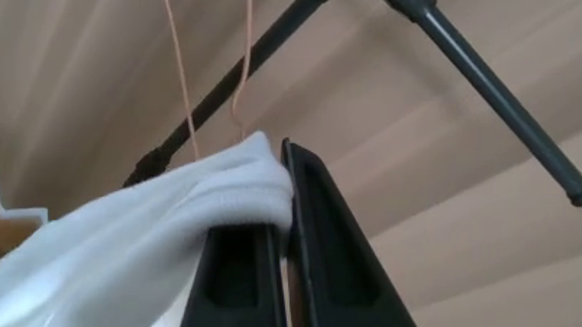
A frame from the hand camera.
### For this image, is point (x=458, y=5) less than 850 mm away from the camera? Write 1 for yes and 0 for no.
1

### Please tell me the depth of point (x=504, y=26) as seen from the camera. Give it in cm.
Around 58.8 cm.

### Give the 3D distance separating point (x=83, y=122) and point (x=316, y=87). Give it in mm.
Around 529 mm.

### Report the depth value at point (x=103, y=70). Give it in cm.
Around 83.7 cm.

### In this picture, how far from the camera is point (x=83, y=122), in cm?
Around 95.5 cm.

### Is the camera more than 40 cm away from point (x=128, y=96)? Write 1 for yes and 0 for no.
1

